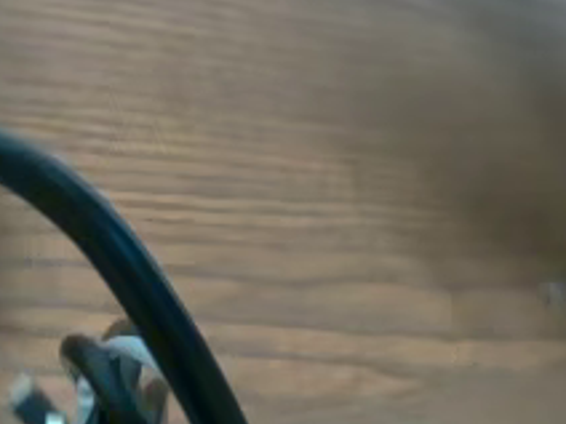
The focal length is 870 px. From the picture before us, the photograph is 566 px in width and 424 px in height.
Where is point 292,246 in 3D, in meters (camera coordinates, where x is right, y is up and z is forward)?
(0.004, -0.016, 0.392)

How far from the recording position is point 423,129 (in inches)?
18.04

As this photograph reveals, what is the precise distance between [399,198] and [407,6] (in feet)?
0.349

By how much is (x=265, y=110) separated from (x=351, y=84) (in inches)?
2.22

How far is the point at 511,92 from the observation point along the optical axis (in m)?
0.509

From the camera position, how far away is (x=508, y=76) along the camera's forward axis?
1.673ft

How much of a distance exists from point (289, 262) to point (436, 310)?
0.094 meters

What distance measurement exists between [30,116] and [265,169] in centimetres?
10.8

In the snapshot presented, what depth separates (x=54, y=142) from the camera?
1.101ft

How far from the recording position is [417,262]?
0.438 metres

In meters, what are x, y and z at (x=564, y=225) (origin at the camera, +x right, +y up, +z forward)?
(0.167, -0.009, 0.514)

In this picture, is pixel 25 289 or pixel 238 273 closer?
pixel 25 289

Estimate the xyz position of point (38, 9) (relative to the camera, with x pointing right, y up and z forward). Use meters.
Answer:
(-0.094, 0.078, 0.344)

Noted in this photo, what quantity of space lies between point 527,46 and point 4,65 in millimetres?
320

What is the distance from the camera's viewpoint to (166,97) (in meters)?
0.370

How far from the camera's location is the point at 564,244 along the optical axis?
20.10 inches

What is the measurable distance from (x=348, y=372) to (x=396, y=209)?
0.089 metres

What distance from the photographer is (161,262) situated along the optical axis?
35.1 centimetres

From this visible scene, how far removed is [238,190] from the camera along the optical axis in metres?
0.382
